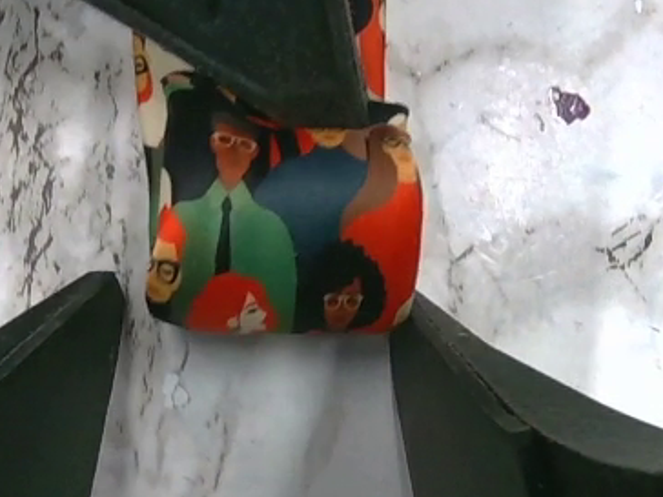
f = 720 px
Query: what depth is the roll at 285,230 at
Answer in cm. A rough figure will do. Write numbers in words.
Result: Twelve centimetres.
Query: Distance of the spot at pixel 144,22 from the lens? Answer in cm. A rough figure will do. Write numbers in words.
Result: Nine centimetres.
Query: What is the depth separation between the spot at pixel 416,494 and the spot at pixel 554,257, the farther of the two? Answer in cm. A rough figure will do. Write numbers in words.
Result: Three centimetres.
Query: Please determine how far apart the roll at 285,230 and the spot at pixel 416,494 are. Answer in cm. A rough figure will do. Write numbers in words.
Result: Five centimetres.
